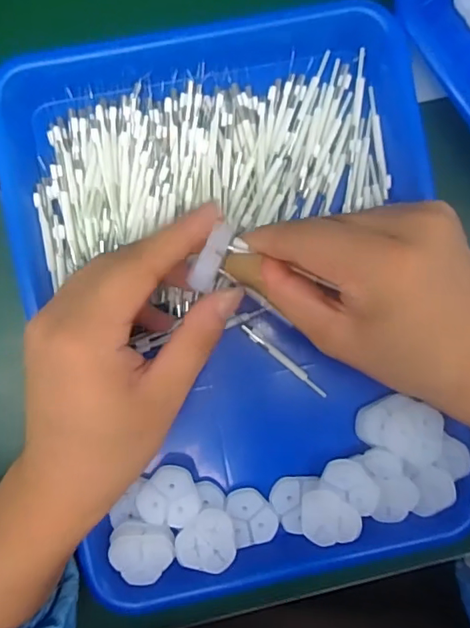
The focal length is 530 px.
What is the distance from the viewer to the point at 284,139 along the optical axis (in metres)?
0.331

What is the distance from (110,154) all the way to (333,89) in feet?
0.474

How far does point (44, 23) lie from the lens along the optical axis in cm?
107.9

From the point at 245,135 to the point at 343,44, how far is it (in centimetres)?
8.6

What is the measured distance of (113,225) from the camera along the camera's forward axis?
1.058 feet

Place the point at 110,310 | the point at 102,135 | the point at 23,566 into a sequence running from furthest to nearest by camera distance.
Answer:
1. the point at 102,135
2. the point at 23,566
3. the point at 110,310

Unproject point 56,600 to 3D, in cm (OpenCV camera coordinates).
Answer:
(-9.9, 15.9, 29.7)

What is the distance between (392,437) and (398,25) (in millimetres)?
246

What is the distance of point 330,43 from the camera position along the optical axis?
0.335 meters

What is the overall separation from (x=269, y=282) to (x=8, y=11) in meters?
1.042

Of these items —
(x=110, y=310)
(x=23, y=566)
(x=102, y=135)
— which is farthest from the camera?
(x=102, y=135)

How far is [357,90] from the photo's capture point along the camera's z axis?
333 mm

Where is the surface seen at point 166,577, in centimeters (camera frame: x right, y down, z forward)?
(-4.2, 16.0, 32.2)

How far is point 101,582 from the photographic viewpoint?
313 mm

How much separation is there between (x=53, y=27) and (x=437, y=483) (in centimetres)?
112.4

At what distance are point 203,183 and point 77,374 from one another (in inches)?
5.79

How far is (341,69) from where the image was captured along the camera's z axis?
335 millimetres

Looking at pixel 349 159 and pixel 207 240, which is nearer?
pixel 207 240

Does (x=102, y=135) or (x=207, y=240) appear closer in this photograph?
(x=207, y=240)

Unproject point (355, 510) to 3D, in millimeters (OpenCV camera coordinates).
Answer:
(72, 117, 316)

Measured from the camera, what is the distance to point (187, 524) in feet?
1.041

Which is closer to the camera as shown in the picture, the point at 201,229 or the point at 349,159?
the point at 201,229

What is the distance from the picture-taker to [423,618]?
0.363 metres
